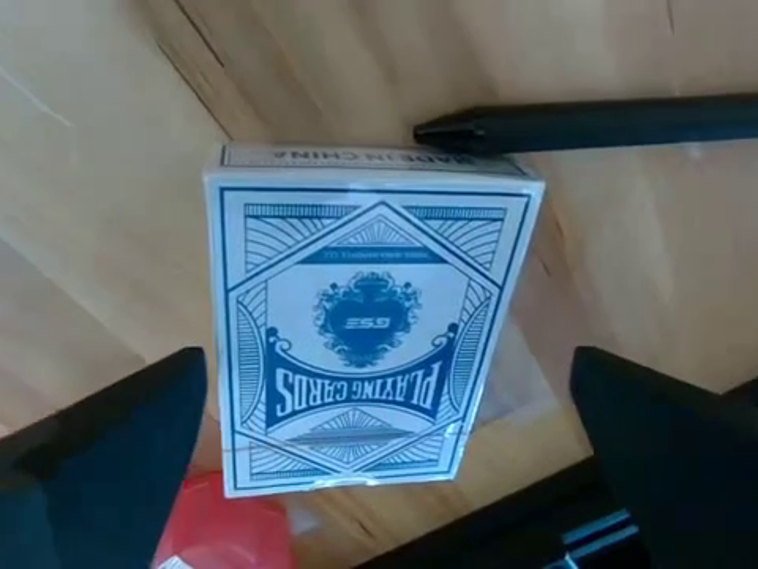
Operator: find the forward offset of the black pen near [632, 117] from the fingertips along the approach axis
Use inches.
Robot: About 0.7 in
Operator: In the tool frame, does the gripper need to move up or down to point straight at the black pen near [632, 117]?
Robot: Up
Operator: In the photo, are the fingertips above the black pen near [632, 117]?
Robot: Nope
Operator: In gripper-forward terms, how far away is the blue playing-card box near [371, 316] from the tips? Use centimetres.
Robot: About 0.6 cm
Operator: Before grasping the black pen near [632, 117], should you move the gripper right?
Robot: Yep
